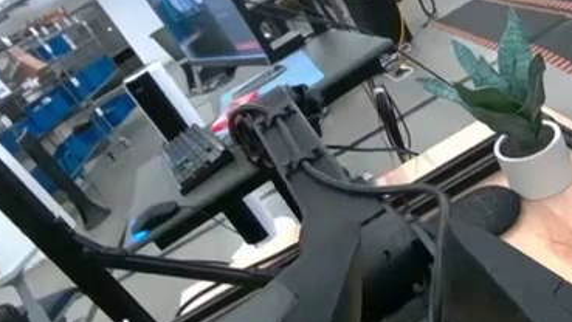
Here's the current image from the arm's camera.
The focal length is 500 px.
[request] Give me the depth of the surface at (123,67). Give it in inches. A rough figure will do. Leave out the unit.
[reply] 231
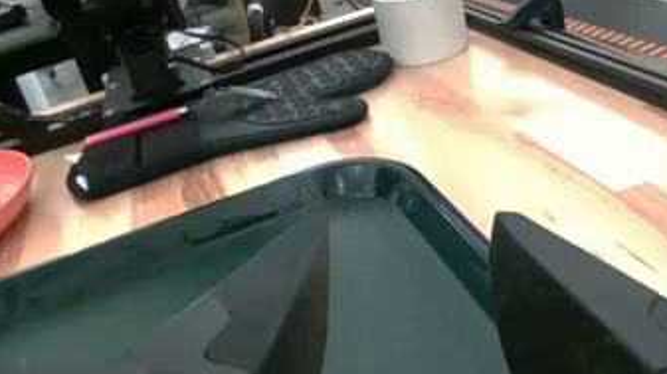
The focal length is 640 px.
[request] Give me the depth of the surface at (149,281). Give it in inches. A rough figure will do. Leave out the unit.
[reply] 18
